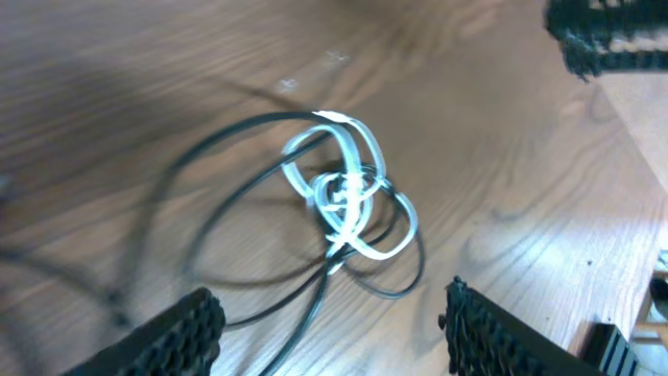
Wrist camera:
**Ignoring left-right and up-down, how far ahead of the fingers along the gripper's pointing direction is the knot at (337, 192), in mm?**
About 180 mm.

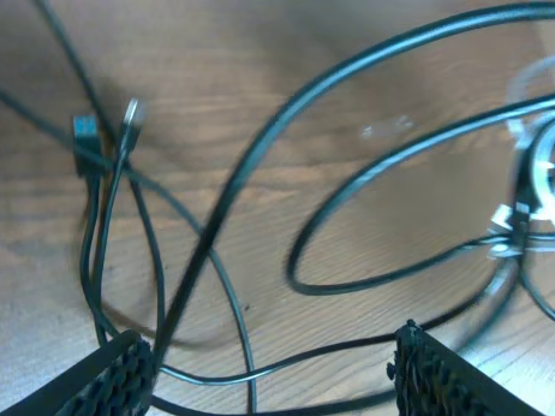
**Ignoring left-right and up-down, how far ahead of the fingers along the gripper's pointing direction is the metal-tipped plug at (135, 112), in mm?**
About 199 mm.

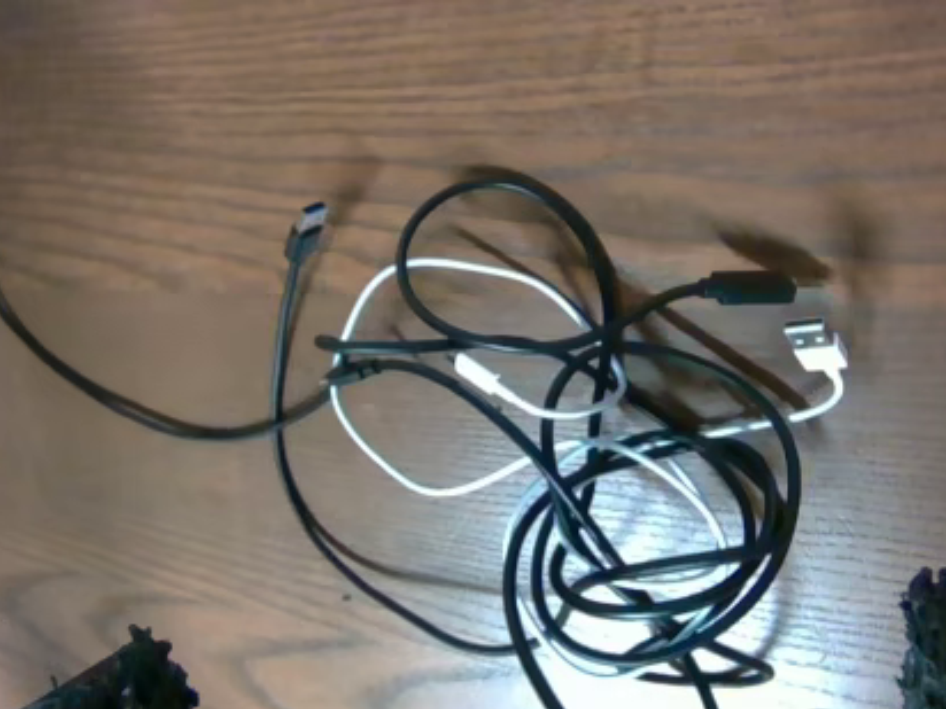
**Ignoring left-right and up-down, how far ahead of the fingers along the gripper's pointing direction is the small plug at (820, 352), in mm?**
About 151 mm.

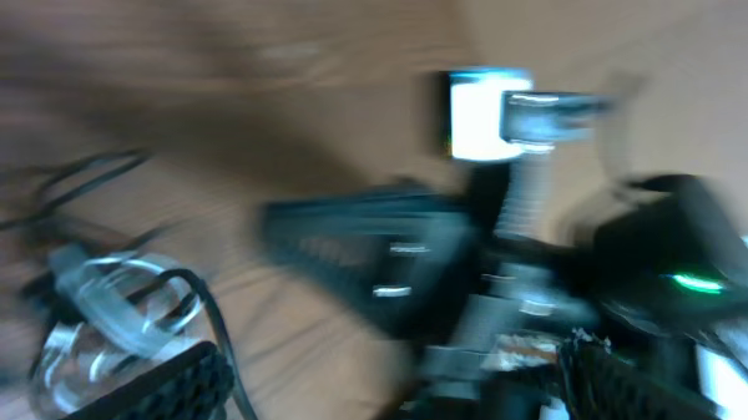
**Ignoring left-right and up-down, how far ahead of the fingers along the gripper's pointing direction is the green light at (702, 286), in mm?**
About 69 mm.

